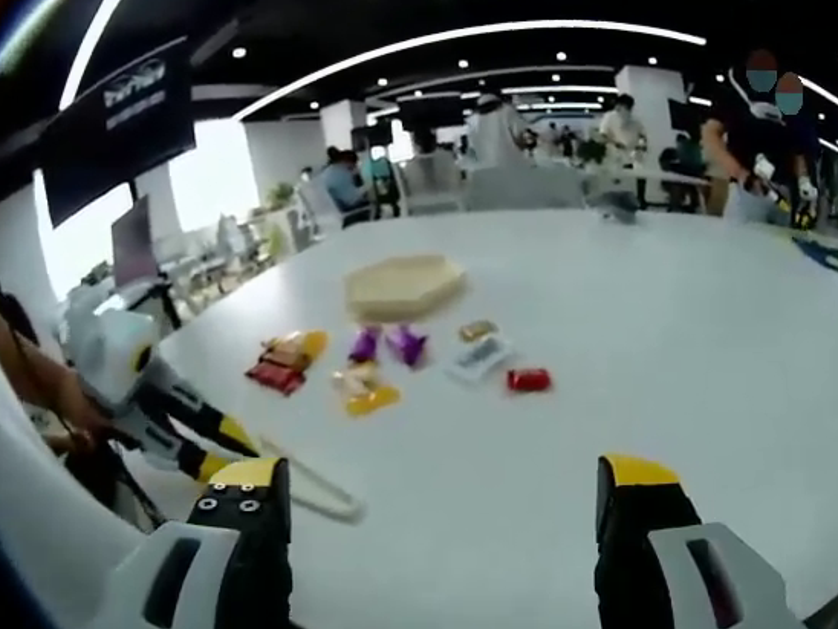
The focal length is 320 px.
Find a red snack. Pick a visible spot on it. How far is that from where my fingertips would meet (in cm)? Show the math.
Where the fingertips would meet: pixel (472, 442), depth ≈ 12.8 cm
Red snack: pixel (525, 381), depth ≈ 29.4 cm
Forward = object depth − fingertip depth = 29.4 − 12.8 = 16.6 cm
Right of the fingertips ≈ 6.4 cm
Down from the fingertips ≈ 1.2 cm
Total distance = √(forward² + right² + down²) = √(16.6² + 6.4² + 1.2²) = 17.8 cm
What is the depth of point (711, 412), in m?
0.211
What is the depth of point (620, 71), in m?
3.985
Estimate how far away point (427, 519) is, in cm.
18.9
